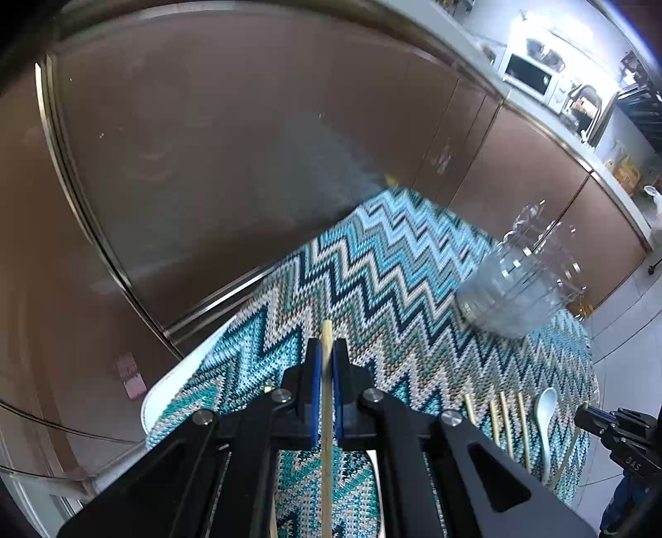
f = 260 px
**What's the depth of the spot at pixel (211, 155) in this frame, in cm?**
16 cm

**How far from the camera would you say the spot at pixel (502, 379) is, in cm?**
25 cm

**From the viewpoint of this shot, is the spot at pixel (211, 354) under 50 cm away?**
yes

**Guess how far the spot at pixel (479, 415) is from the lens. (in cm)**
22 cm

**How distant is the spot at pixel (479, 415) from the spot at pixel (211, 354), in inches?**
12 in

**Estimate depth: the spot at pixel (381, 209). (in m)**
0.40 m

